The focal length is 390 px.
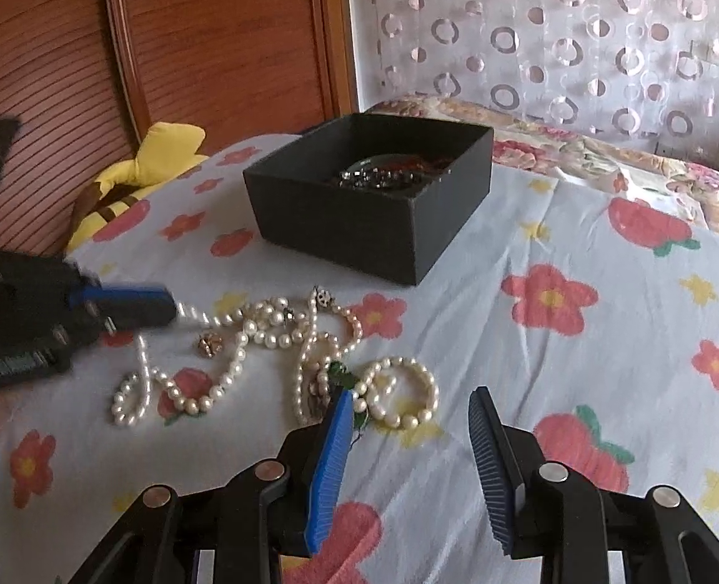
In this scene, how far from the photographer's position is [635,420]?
13.1 cm

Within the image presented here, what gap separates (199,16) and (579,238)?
1.01 meters

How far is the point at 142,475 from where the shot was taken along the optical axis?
0.15 meters

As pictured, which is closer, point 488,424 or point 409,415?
point 488,424

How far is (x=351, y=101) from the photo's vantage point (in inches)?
84.07

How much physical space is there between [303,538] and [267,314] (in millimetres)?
149

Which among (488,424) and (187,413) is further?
(187,413)

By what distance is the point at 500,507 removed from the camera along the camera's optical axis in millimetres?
71

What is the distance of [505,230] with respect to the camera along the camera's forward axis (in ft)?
0.81

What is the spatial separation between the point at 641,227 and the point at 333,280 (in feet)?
0.76

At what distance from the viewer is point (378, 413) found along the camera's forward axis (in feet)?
0.51

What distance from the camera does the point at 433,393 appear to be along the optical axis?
0.16m

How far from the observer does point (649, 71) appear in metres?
1.19

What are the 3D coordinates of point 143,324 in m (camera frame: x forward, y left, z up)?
(0.172, 0.110, -0.015)

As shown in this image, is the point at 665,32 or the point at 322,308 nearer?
the point at 322,308

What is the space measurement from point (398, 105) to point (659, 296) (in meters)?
1.25

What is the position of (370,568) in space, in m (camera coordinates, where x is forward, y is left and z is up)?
(0.111, -0.001, -0.097)

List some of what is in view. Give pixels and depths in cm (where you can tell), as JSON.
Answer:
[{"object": "yellow plush toy", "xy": [120, 195], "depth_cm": 65.5}, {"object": "wooden headboard", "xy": [39, 39]}, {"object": "ring-patterned curtain", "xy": [570, 7]}, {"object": "flower-printed bed", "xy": [632, 357], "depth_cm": 15.5}]
